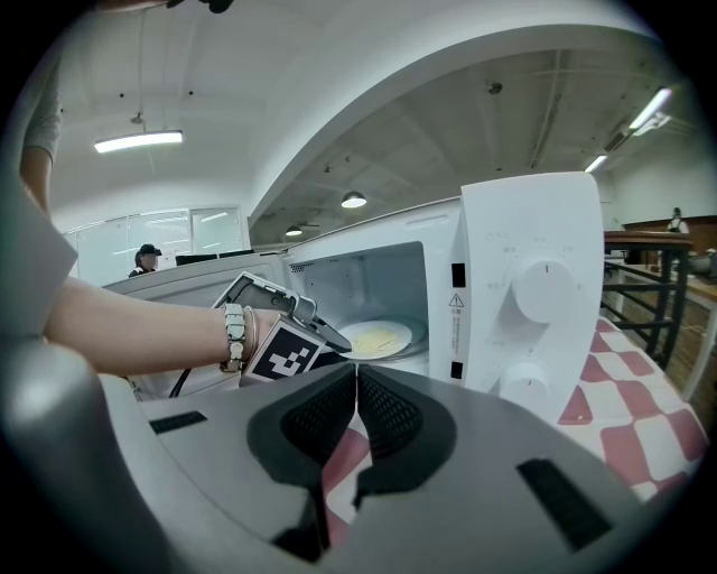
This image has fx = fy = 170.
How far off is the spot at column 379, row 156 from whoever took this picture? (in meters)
3.19

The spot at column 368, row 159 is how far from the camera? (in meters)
3.27

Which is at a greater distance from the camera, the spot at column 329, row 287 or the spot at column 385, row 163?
spot at column 385, row 163

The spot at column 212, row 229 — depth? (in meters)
2.29

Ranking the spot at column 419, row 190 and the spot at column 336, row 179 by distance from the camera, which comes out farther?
spot at column 419, row 190

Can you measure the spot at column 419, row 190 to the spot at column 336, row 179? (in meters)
2.63

